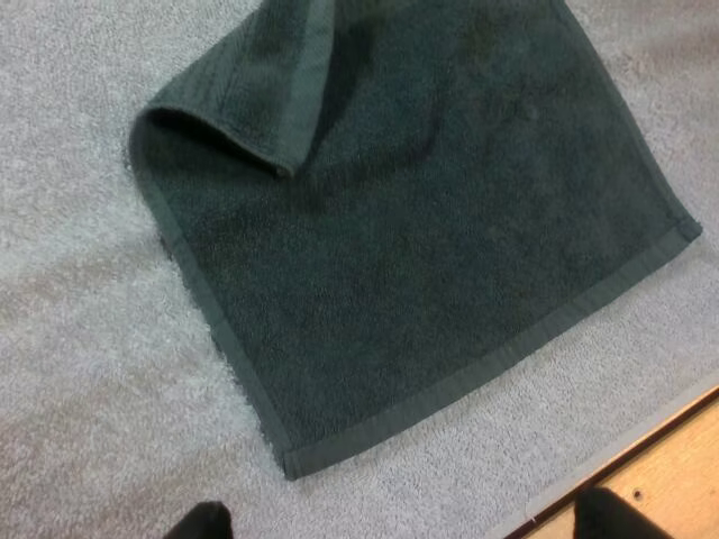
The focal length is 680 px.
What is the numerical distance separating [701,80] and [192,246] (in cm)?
34.0

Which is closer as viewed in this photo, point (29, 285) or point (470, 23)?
point (29, 285)

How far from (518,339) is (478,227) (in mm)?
63

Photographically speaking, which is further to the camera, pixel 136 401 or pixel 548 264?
pixel 548 264

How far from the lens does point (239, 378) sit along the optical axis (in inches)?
12.15

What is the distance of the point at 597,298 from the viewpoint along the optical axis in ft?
1.242

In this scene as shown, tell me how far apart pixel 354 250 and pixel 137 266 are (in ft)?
0.333

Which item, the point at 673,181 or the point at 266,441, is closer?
the point at 266,441

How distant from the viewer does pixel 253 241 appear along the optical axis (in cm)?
32.5

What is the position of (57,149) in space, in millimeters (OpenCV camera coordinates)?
(-142, -59, 308)

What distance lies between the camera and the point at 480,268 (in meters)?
0.359

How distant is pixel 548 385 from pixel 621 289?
0.246 feet

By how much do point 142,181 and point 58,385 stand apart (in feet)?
0.319

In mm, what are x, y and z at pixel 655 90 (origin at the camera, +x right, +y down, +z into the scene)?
(174, -119, 429)

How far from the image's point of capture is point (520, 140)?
15.14 inches

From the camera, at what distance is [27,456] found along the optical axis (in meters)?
0.276

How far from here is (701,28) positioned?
1.495 ft

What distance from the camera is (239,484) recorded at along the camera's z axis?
29.8cm

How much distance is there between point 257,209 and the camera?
329 mm

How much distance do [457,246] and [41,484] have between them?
21.9cm

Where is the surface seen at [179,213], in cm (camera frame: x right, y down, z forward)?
(-9.1, -3.1, 31.8)
